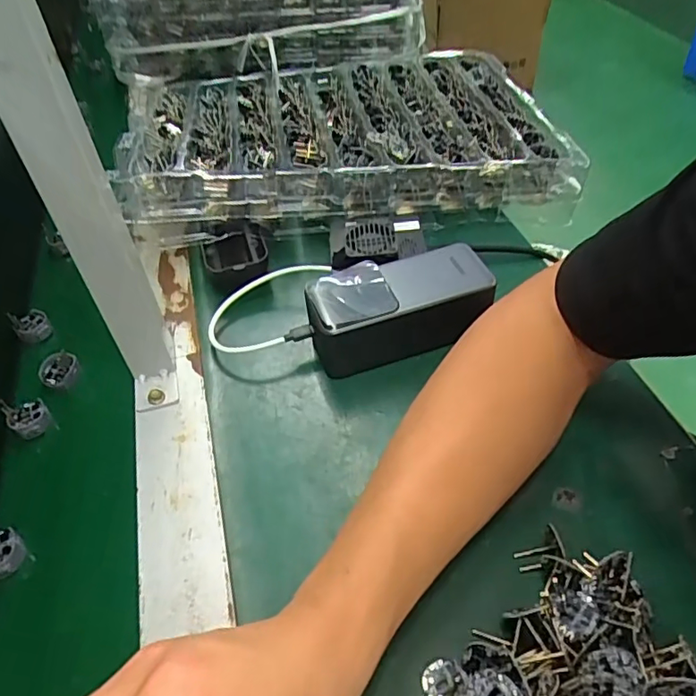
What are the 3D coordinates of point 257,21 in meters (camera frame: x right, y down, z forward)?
(-0.112, -0.404, 0.692)

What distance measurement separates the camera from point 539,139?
1.706 ft

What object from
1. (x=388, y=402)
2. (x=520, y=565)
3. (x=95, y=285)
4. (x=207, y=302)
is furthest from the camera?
(x=207, y=302)

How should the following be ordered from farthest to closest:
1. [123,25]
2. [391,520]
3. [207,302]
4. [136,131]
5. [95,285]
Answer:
[123,25]
[136,131]
[207,302]
[95,285]
[391,520]

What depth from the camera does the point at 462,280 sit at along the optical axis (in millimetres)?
393

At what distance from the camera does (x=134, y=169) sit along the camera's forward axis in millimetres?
449

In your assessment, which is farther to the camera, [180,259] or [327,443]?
[180,259]

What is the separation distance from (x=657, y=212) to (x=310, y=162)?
30.6 cm

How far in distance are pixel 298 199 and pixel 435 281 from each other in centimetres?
14.5

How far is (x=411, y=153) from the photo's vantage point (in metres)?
0.507

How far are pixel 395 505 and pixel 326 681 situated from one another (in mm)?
76

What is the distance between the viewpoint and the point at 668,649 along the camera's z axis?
269mm

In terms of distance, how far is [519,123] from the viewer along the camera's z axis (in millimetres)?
546

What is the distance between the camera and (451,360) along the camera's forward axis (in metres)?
0.325

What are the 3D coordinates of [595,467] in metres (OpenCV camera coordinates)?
(0.153, 0.074, 0.347)

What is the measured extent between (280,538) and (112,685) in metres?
0.136

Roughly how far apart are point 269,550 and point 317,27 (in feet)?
2.015

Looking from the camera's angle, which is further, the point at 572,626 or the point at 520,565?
the point at 520,565

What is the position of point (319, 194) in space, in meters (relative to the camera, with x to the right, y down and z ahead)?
(-0.024, -0.131, 0.479)

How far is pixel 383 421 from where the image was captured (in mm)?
379

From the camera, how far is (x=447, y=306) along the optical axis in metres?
0.391

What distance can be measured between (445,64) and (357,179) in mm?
268
